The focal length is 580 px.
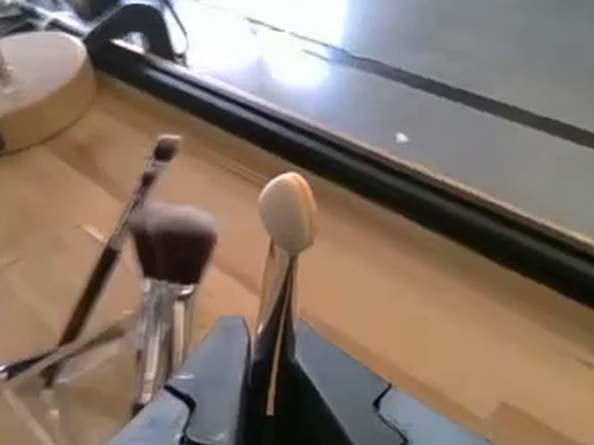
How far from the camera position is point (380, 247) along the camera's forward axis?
1.090 ft

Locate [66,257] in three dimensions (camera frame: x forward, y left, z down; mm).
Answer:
(335, 140, 21)

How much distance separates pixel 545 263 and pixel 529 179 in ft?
4.728

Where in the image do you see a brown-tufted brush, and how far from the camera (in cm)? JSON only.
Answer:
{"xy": [174, 247], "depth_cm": 18.4}

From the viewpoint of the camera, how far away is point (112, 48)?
48.4 cm

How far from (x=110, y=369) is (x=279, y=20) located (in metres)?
2.352

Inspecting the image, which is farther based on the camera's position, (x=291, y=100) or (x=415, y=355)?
(x=291, y=100)

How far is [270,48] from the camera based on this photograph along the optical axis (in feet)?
7.481

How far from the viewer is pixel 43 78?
427 millimetres

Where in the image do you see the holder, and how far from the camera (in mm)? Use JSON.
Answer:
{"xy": [85, 364], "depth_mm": 281}

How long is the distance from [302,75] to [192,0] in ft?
2.904

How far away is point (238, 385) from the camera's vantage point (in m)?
0.075

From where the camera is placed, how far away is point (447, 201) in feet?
1.107

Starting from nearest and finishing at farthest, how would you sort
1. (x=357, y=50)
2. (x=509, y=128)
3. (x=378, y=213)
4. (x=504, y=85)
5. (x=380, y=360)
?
(x=380, y=360) → (x=378, y=213) → (x=509, y=128) → (x=504, y=85) → (x=357, y=50)

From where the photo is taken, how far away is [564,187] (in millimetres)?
1626

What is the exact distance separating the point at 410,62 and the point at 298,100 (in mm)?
433

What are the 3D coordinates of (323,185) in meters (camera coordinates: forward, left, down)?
(0.371, -0.015, -0.023)

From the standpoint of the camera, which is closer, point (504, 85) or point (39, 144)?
point (39, 144)

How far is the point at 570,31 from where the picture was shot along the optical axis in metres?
2.208
